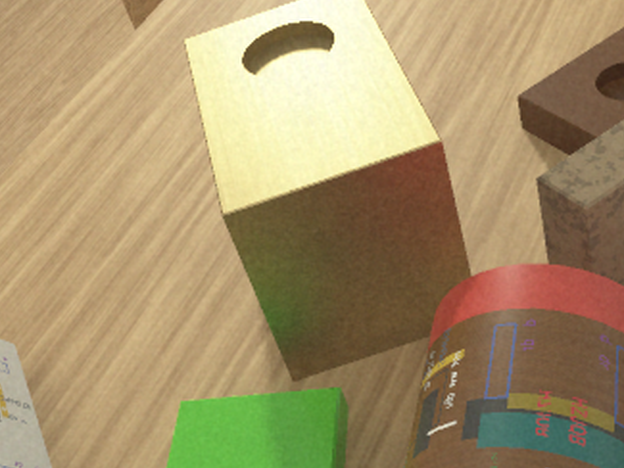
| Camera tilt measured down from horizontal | 41 degrees |
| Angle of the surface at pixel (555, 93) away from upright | 90 degrees |
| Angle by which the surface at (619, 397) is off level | 43 degrees |
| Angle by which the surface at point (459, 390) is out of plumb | 62 degrees |
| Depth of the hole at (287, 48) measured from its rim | 0.005 m |
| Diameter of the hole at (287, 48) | 0.032 m |
